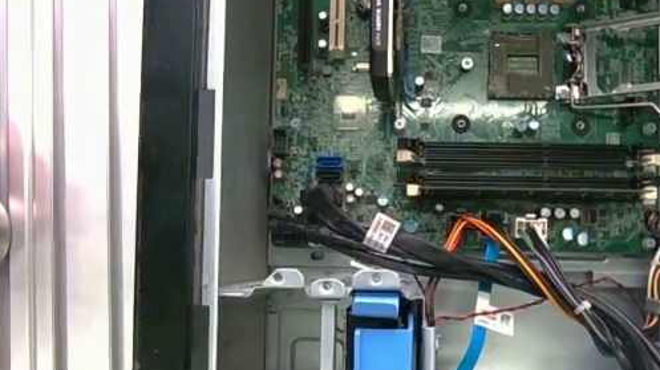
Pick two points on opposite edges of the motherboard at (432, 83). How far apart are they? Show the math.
Actual size ≈ 22.8 cm
Edges: (275, 79), (643, 90)
Size in the image = sqrt((643 - 275)^2 + (90 - 79)^2) = 368 px
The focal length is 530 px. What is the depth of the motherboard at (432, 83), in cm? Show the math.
Depth = focal length * actual size / size in the image = 530 * 22.8 / 368 = 32.8 cm
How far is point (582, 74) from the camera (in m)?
0.33
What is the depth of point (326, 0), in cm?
33.7
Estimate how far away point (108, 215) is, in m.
0.36
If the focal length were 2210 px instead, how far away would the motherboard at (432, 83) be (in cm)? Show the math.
Depth = focal length * actual size / size in the image = 2210 * 22.8 / 368 = 136.9 cm
